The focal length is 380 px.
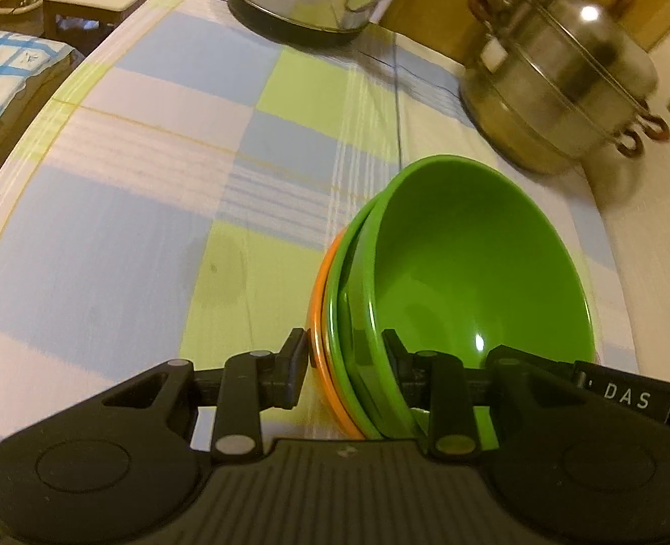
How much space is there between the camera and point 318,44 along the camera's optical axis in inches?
17.70

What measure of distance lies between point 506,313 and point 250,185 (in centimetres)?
24.0

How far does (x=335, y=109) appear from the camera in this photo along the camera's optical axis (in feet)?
1.37

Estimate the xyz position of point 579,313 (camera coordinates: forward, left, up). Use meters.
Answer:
(0.172, -0.132, -0.024)

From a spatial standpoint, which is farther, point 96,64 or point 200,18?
point 200,18

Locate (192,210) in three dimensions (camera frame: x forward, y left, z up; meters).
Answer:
(0.295, 0.119, 0.050)

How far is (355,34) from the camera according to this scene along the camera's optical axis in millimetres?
465

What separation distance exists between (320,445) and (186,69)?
0.42 metres

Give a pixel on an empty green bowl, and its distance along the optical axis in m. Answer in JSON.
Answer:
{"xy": [477, 274], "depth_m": 0.208}

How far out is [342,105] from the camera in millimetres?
426

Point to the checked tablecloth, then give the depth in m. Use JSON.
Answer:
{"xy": [154, 177], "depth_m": 0.291}

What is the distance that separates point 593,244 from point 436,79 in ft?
1.28

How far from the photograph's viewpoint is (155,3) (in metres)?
0.38

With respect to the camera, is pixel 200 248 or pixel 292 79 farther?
pixel 292 79

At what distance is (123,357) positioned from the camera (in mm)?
228

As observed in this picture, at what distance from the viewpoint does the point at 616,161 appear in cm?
57.4

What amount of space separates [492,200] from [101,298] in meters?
0.27

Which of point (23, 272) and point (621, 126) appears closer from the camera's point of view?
point (23, 272)

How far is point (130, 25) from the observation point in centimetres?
34.8
